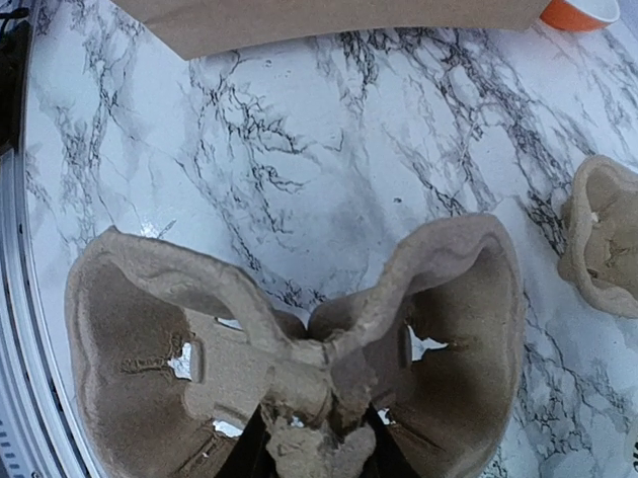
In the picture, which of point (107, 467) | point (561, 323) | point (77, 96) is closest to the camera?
point (107, 467)

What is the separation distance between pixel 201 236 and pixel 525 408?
9.97 inches

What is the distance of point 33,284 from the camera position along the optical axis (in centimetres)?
21.3

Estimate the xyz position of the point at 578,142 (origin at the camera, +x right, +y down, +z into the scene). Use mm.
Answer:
(223, -82, 234)

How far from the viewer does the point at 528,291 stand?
0.695ft

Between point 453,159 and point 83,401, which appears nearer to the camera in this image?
point 83,401

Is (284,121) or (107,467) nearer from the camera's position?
(107,467)

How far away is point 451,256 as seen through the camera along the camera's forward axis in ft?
0.260

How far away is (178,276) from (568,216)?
26.6cm

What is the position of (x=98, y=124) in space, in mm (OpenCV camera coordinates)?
(-181, -95, 237)

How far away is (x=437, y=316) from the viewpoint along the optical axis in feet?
0.384

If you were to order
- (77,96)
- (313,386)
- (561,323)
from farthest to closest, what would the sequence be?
(77,96) → (561,323) → (313,386)

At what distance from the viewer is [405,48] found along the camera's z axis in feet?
0.815

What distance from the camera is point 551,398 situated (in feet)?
0.646

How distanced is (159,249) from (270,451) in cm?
5.3

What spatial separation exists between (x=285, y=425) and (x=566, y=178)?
27.5 cm

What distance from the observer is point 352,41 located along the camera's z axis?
24.9 cm

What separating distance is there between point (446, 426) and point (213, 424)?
0.303ft

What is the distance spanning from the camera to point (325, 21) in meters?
0.197

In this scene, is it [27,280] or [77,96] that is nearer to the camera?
[27,280]

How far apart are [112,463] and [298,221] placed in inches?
6.68

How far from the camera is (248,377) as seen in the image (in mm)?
116

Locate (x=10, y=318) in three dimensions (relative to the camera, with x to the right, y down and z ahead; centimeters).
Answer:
(-25.8, 6.8, 20.7)
